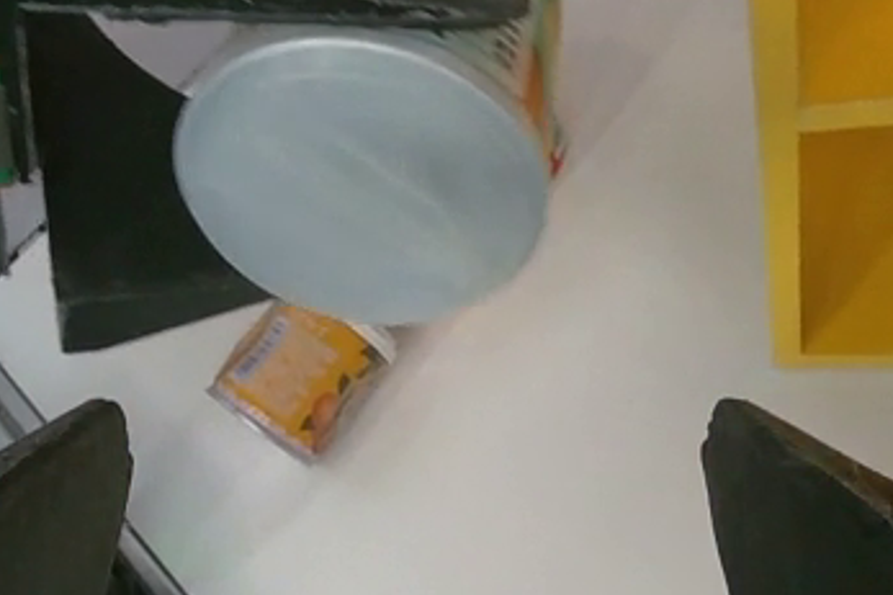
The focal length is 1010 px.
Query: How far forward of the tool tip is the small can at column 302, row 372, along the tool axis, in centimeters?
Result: 19.0 centimetres
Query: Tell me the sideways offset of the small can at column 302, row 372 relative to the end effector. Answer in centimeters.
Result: left: 5.6 centimetres
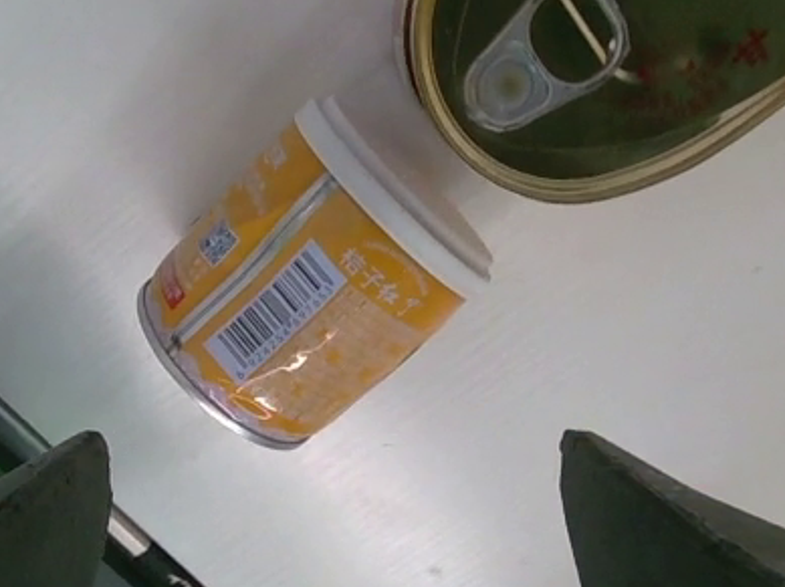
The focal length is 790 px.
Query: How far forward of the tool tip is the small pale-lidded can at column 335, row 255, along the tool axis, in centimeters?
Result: 5.5 centimetres
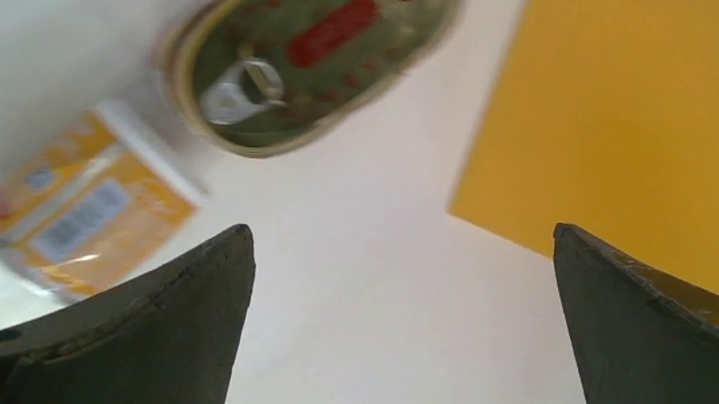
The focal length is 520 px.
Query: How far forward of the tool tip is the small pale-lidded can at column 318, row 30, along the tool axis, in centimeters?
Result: 11.5 centimetres
